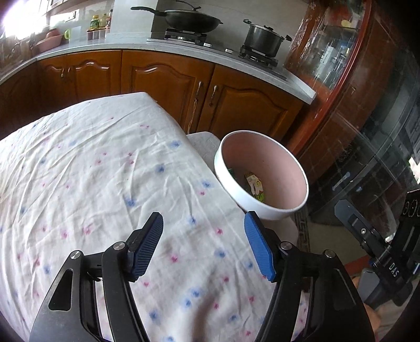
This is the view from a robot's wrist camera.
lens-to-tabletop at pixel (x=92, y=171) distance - 0.212 m
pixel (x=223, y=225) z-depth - 0.213 m
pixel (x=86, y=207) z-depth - 0.176 m
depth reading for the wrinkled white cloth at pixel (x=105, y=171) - 0.219 m
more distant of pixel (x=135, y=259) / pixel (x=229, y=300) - Pixel (x=229, y=300)
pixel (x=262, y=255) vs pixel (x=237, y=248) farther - Pixel (x=237, y=248)
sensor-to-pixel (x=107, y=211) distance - 0.183 m
